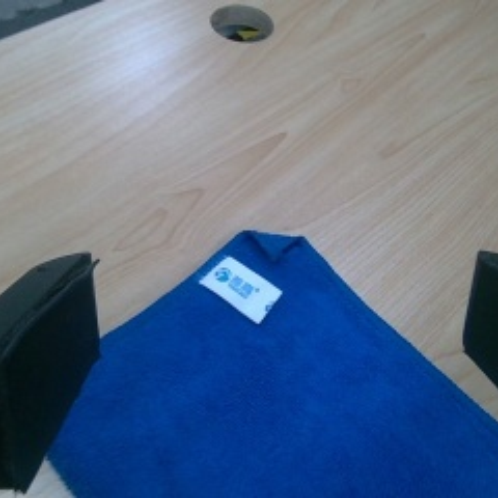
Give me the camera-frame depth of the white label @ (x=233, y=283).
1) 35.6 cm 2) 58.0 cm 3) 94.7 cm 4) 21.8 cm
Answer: 4
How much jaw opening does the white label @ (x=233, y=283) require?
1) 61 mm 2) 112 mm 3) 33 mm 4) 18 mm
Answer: 4
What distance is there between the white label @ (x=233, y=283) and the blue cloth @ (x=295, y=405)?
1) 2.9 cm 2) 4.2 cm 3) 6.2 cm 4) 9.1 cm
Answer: 3
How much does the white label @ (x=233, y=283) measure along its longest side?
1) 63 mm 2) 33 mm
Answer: 2
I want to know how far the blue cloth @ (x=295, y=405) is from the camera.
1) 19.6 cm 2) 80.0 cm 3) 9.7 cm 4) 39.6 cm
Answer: 1
